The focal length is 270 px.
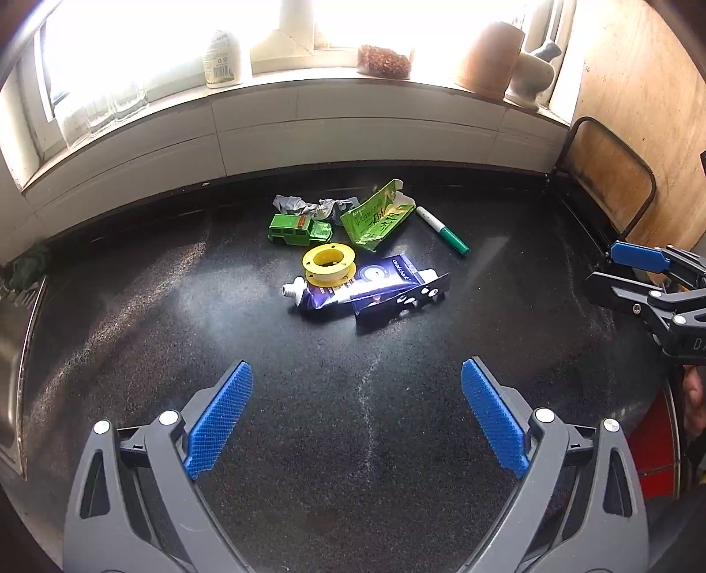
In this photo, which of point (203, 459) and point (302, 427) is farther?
point (302, 427)

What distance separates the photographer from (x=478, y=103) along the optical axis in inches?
12.67

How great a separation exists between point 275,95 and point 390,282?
27.6cm

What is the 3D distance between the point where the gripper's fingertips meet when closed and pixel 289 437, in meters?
0.136

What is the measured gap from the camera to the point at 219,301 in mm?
277

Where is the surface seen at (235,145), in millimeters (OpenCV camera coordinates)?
(-164, -195, 313)

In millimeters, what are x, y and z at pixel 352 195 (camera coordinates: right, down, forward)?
(-3, -137, 395)

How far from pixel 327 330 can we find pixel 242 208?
0.233 m

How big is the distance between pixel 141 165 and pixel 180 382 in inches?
12.31

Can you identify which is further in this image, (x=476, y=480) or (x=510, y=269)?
(x=510, y=269)

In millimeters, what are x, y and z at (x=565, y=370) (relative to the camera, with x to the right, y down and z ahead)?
(266, 107, 250)

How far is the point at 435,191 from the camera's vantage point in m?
0.423

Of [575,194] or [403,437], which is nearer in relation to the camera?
[403,437]

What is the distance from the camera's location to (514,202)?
439 mm

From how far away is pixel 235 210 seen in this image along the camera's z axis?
36.5 cm

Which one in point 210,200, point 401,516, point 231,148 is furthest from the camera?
point 210,200

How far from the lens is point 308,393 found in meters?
0.231

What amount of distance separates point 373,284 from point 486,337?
0.143 metres

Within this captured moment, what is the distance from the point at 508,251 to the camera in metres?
0.356

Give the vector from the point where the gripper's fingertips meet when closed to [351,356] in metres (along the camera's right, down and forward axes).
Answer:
(-0.003, 0.034, 0.125)

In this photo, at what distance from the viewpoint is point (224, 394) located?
85 millimetres

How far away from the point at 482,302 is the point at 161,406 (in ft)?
1.236

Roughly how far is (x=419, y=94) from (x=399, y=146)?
0.092 m

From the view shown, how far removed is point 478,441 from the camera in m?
0.209

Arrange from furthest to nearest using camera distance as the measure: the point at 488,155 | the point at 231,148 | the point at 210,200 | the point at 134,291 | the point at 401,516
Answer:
the point at 488,155, the point at 210,200, the point at 231,148, the point at 134,291, the point at 401,516

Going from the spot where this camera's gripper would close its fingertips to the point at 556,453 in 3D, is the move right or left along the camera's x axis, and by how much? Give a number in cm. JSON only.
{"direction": "right", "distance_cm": 5.5}

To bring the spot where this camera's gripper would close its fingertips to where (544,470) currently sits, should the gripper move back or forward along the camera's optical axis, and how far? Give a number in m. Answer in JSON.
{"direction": "back", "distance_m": 0.087}
